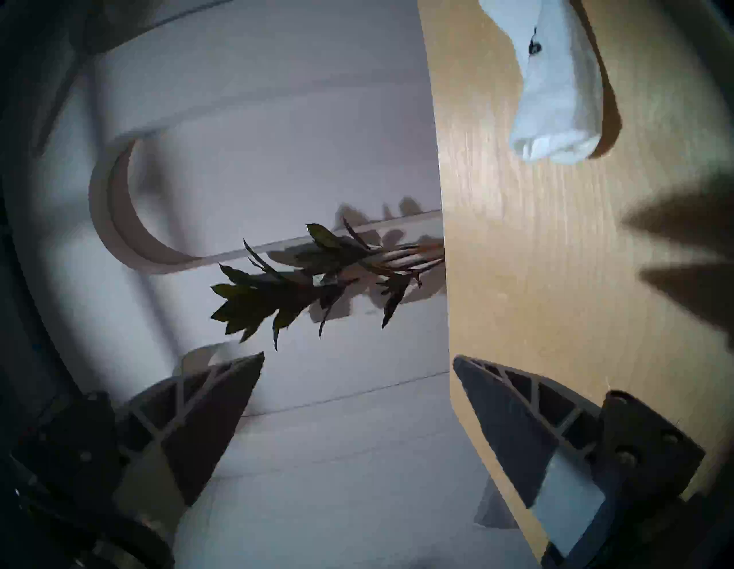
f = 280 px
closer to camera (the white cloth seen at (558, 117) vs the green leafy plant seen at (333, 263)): the white cloth
